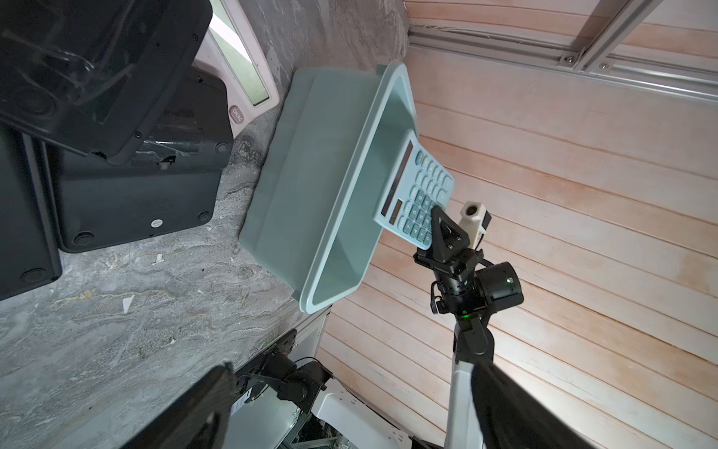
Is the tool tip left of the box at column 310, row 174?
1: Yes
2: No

2

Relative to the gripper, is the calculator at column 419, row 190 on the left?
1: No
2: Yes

1

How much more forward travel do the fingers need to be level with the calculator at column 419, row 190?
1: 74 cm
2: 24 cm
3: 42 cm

2

